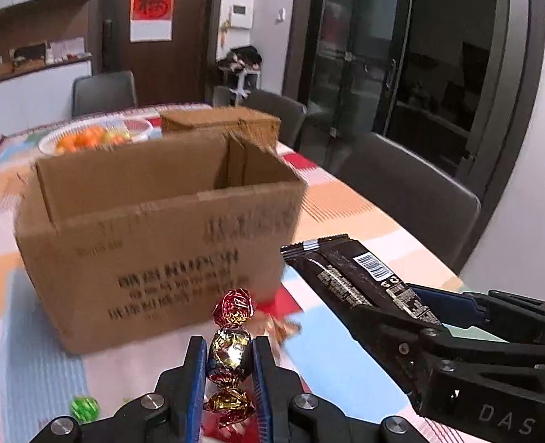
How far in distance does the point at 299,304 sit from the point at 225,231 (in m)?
0.15

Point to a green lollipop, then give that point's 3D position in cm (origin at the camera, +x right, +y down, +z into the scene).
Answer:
(84, 408), at (-14.4, 14.2, 16.5)

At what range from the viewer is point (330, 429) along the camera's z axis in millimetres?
59

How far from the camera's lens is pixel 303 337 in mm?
296

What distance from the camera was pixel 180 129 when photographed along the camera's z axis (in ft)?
1.91

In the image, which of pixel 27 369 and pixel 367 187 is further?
pixel 367 187

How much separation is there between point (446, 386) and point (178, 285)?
0.21m

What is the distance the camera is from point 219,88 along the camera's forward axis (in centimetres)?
225.4

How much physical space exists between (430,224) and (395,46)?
3.863 feet

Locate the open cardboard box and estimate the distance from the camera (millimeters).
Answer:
[159, 250], 205 millimeters

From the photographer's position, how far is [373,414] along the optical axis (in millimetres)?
229

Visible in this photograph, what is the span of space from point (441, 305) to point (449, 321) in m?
0.01

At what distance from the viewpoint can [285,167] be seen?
0.28 m

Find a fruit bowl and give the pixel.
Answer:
(95, 136)

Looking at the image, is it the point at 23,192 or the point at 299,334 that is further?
the point at 299,334

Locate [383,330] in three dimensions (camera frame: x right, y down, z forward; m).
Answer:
(0.054, 0.048, 0.127)

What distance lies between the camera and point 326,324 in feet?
1.04

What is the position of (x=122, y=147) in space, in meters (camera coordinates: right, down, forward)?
(-0.153, -0.083, 0.282)

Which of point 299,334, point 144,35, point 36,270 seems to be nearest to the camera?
point 36,270

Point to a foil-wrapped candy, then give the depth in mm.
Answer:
(230, 352), 102 mm

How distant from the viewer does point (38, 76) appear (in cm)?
126.5
